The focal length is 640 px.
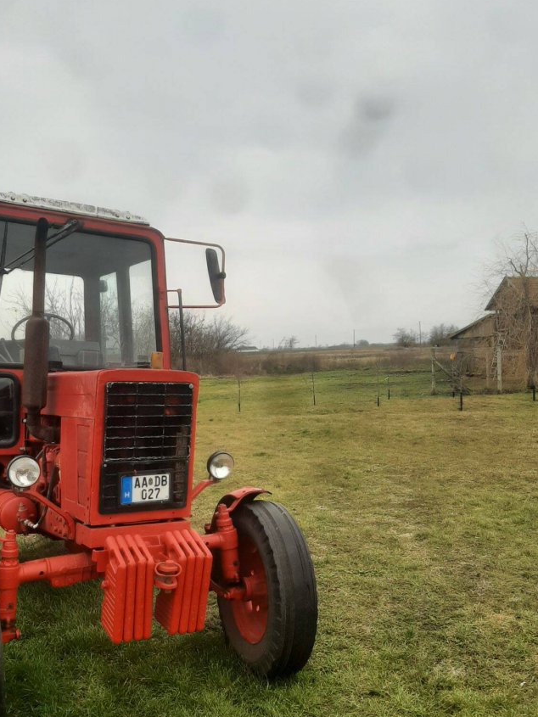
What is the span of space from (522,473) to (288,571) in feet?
20.9

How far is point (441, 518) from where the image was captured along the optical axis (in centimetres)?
652

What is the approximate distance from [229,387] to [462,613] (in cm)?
1622

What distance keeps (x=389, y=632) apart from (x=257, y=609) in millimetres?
1002

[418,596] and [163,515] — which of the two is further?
[418,596]

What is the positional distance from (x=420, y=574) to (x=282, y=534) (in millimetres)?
2160

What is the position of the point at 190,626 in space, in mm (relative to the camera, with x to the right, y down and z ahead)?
(-363, 1240, 2881)

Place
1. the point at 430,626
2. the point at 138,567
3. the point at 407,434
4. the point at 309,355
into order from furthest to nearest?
the point at 309,355
the point at 407,434
the point at 430,626
the point at 138,567

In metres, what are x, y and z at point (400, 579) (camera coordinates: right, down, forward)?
(1.00, 1.68, 4.79)

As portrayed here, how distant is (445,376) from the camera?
2378cm

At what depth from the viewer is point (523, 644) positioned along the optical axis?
3.67m

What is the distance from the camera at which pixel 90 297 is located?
14.3 ft

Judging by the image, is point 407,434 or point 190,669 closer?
point 190,669

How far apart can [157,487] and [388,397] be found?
17.2 metres

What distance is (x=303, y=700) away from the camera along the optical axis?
118 inches

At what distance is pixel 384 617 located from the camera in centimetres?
411

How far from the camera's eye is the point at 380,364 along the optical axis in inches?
959

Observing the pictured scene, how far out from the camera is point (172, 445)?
324 cm

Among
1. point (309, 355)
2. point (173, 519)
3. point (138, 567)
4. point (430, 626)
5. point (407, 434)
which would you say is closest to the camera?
point (138, 567)

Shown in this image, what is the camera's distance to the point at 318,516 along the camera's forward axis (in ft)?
22.0

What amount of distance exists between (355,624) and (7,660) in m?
2.06

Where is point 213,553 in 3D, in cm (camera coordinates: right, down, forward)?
(-30, 105, 338)
